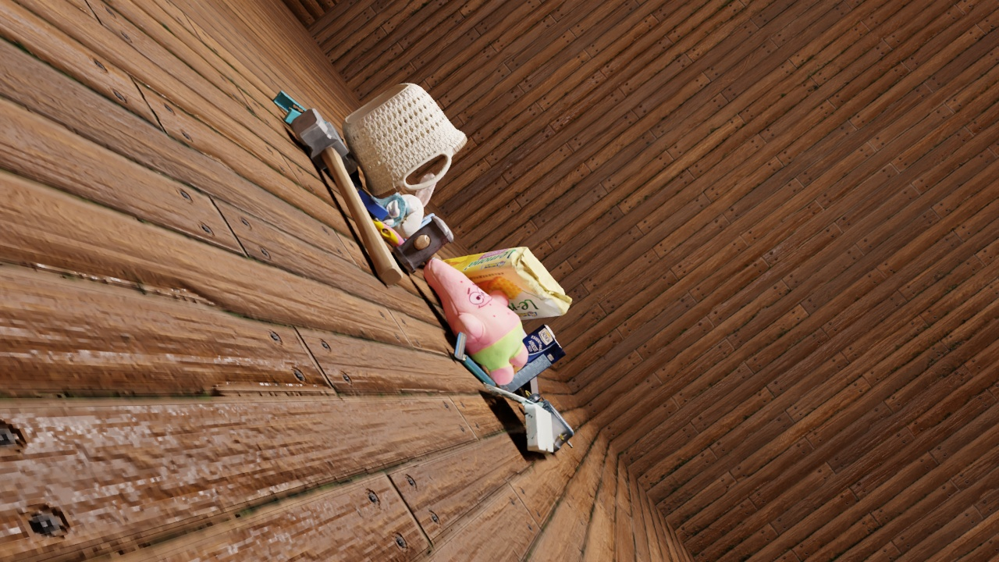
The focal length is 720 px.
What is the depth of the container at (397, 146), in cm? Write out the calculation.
Edge pixels: (369, 192), (464, 134)
Actual size ~ 19.0 cm
Size in the image = sqrt((464 - 369)**2 + (192 - 134)**2) = 111 px
Distance = focal length * actual size / size in the image = 720 * 19.0 / 111 = 123.2 cm
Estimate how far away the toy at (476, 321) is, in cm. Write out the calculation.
Edge pixels: (432, 258), (518, 370)
Actual size ~ 23.2 cm
Size in the image = sqrt((518 - 432)**2 + (370 - 258)**2) = 141 px
Distance = focal length * actual size / size in the image = 720 * 23.2 / 141 = 118.5 cm
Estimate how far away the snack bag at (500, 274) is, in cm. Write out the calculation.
Edge pixels: (444, 259), (571, 302)
Actual size ~ 24.5 cm
Size in the image = sqrt((571 - 444)**2 + (302 - 259)**2) = 134 px
Distance = focal length * actual size / size in the image = 720 * 24.5 / 134 = 131.6 cm
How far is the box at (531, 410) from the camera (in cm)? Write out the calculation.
Edge pixels: (496, 386), (543, 453)
Actual size ~ 12.6 cm
Size in the image = sqrt((543 - 496)**2 + (453 - 386)**2) = 82 px
Distance = focal length * actual size / size in the image = 720 * 12.6 / 82 = 110.6 cm
